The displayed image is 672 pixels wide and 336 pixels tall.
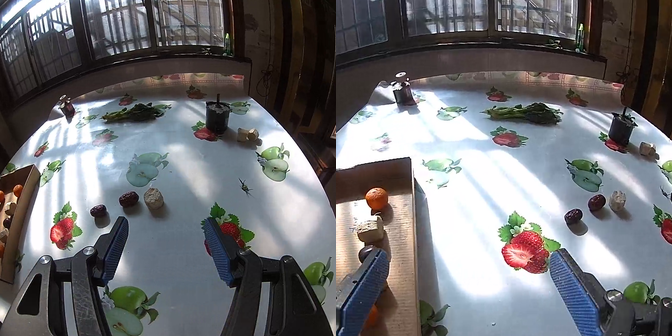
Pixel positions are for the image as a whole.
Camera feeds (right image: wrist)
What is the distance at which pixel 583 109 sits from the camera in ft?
2.085

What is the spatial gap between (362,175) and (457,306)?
25.6 cm

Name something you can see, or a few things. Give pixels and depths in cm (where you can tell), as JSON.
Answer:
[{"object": "pale round chunk", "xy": [616, 200], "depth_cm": 30.2}, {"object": "small dark bottle", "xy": [403, 92], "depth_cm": 58.9}, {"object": "black pot", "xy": [621, 127], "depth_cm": 46.4}, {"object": "shallow cardboard box", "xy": [410, 221]}]

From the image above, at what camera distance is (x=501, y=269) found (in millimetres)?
225

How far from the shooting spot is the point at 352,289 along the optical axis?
2.39 inches

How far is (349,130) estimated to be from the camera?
1.460 ft

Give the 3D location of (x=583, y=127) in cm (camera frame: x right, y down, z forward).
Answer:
(20.9, -10.7, 53.2)

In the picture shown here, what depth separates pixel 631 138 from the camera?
20.63 inches

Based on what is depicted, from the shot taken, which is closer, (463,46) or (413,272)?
(413,272)

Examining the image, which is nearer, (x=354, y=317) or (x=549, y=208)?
(x=354, y=317)

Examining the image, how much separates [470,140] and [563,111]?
31.4 centimetres

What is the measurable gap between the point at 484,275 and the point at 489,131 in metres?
0.320

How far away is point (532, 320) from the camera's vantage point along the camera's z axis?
0.179 meters

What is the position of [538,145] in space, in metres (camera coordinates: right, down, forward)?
(0.070, -0.044, 0.435)

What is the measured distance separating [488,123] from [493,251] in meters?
0.330

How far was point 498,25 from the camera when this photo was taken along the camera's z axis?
118.3cm

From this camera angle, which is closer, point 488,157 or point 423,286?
point 423,286

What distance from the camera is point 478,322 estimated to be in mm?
173
